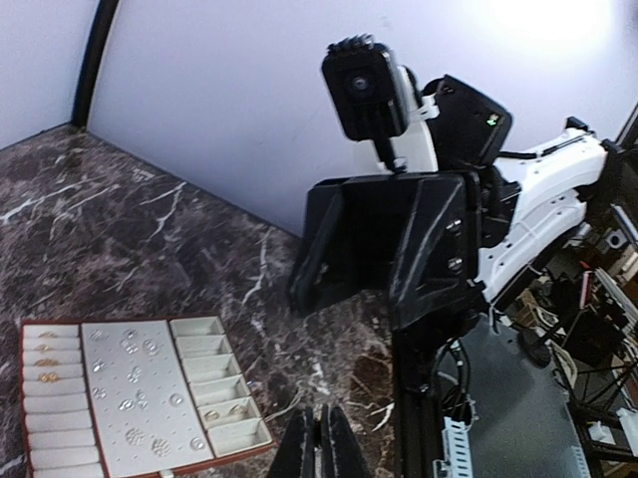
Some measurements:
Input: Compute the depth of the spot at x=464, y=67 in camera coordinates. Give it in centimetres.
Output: 48.2
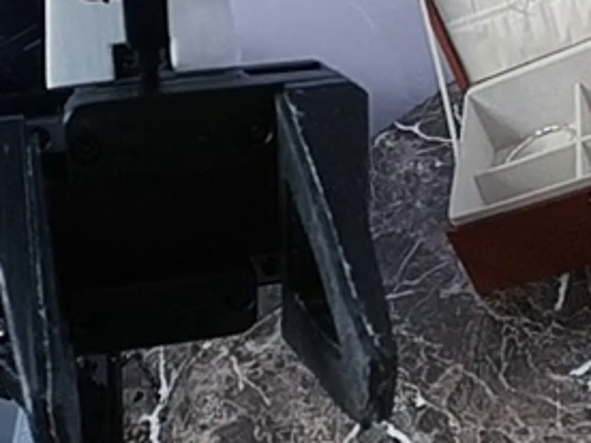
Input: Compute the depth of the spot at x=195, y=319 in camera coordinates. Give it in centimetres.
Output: 18.9
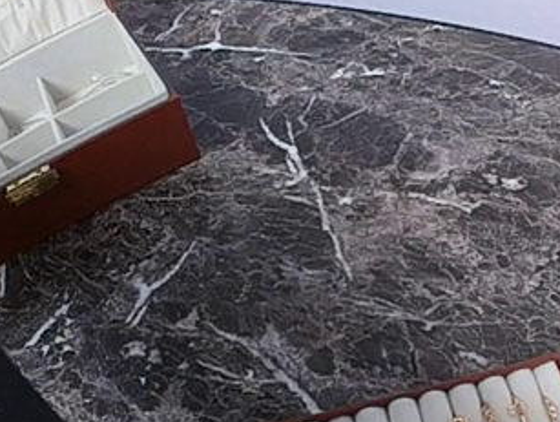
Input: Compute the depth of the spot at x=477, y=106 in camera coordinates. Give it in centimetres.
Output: 44.3
